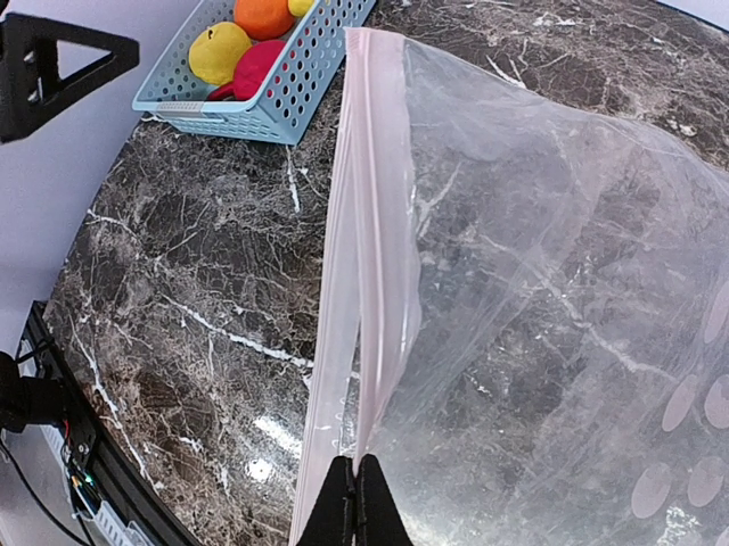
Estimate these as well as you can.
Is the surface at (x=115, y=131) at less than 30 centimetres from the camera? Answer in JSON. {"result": false}
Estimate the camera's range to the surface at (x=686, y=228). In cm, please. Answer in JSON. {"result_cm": 21.5}
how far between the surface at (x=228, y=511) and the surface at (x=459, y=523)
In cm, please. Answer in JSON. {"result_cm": 19.7}
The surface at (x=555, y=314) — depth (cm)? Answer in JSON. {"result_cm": 24.1}
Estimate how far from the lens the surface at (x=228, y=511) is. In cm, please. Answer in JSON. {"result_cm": 28.7}
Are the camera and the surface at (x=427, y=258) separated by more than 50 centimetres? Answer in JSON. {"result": false}
